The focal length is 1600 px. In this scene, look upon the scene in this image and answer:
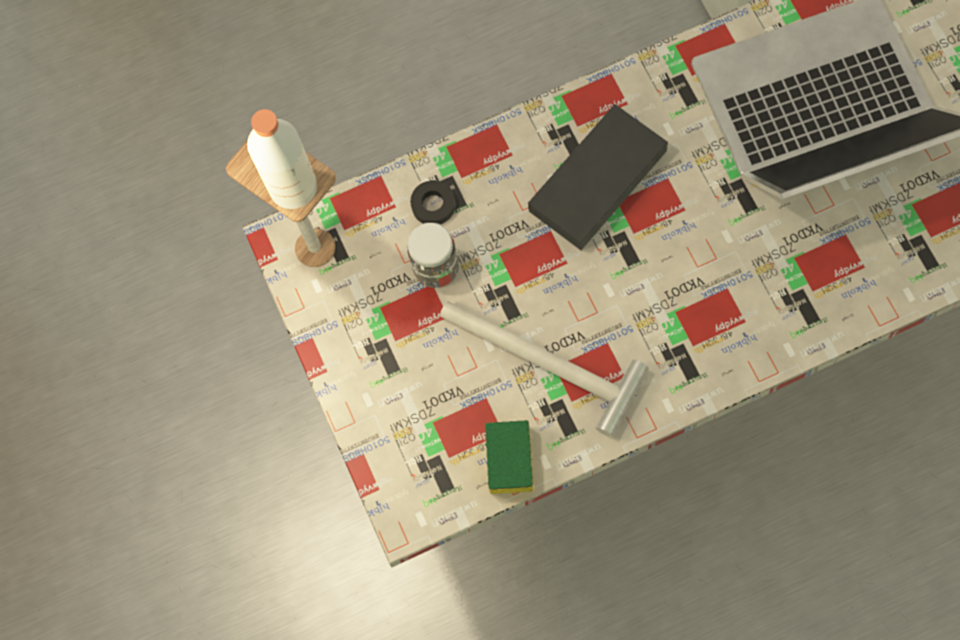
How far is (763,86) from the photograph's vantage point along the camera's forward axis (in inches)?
92.61

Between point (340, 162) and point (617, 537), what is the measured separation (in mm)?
931

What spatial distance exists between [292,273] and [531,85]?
1.066 m

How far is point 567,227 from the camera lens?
2.279 m

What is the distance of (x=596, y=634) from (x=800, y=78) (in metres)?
1.095

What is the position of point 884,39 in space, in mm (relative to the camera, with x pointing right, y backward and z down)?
(598, -2364, -414)

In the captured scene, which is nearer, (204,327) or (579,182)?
(579,182)

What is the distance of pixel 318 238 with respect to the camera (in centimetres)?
232.8

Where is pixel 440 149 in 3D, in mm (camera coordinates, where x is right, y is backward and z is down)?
(-58, -2368, -252)

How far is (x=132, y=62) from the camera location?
130.25 inches

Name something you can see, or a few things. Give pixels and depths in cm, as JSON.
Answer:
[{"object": "box", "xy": [597, 176], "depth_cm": 230.1}]

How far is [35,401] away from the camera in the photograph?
3.091 m

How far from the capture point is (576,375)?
2220 millimetres

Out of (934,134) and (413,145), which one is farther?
(413,145)

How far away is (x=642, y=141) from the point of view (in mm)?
2314

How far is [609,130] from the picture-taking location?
7.619ft

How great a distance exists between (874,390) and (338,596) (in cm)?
106.7

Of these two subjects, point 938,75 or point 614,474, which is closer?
point 938,75
